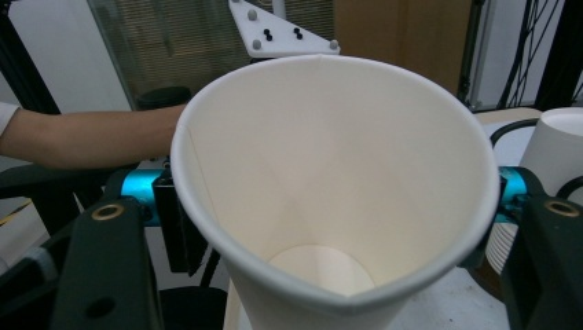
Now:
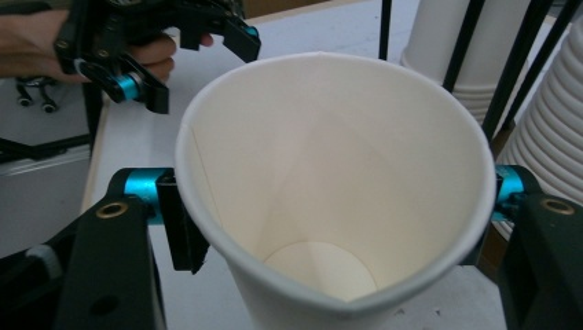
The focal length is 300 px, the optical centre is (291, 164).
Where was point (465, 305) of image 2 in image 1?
out of view
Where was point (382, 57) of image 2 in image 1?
hidden
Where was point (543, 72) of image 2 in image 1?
out of view
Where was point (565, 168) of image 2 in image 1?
out of view
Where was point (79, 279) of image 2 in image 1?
on the gripper
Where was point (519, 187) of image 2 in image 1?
on the gripper
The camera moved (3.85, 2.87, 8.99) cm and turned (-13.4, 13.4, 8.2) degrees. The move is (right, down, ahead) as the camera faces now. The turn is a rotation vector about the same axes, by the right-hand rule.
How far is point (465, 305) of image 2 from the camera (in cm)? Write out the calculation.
In image 1: out of view, so can't triangulate
Estimated depth ~ 14.5 cm
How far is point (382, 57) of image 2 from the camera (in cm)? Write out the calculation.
In image 1: hidden, so can't triangulate
Estimated depth ~ 22.0 cm
